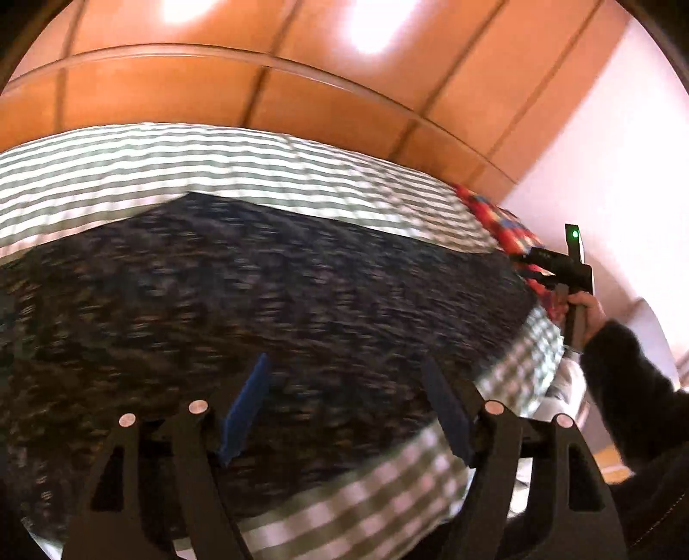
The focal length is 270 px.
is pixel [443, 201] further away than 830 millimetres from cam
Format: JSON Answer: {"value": false}
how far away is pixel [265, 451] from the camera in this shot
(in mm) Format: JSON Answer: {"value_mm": 127}
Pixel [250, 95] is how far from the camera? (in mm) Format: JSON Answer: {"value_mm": 371}
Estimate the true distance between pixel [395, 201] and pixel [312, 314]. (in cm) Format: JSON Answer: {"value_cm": 31.4}
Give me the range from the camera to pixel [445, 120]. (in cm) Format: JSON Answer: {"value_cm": 57.7}
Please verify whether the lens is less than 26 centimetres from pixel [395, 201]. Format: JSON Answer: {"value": false}
